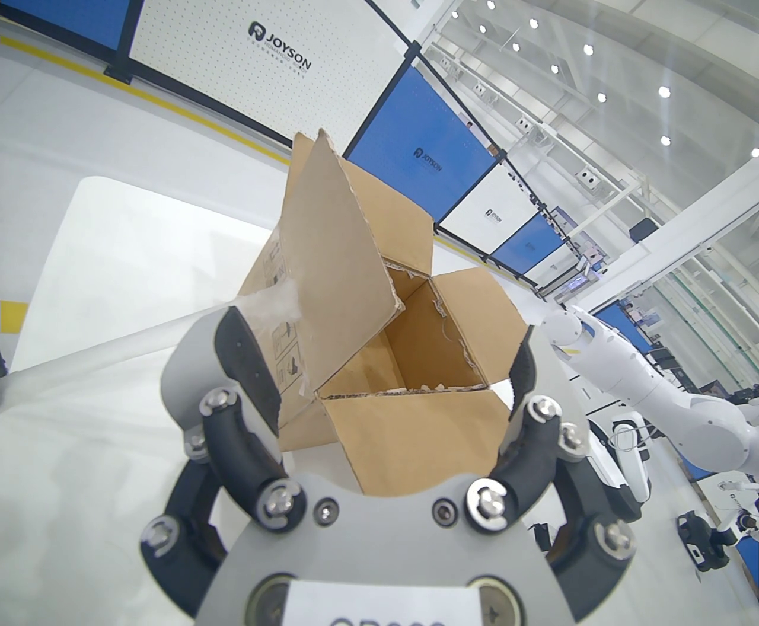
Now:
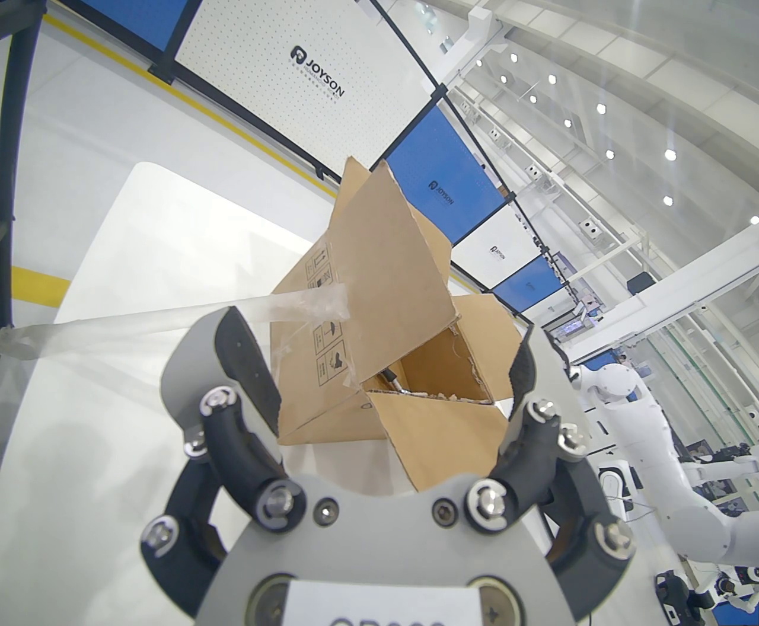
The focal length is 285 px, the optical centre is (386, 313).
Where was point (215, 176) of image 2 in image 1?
[189, 175]
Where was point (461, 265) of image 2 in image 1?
[457, 234]
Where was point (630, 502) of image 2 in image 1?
[646, 452]
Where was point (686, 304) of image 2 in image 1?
[691, 247]
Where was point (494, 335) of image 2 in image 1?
[488, 313]
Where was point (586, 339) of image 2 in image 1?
[592, 293]
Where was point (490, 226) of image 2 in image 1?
[483, 188]
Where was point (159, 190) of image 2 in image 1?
[107, 206]
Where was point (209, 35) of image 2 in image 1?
[159, 24]
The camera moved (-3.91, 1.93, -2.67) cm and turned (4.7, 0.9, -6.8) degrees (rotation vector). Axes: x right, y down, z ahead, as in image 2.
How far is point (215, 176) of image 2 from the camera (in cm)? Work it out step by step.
Match in image 1: (189, 175)
Lens distortion: too large to triangulate
Depth by eye ≈ 148.4 cm
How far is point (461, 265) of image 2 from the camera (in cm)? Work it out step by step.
Match in image 1: (457, 234)
Lens distortion: small
With the camera's turn undone = (457, 234) rotated by (-4.7, -0.9, 6.8) degrees = (458, 267)
Shift in x = 458 − 461 = -3 px, too small to triangulate
Depth by eye ≈ 371.9 cm
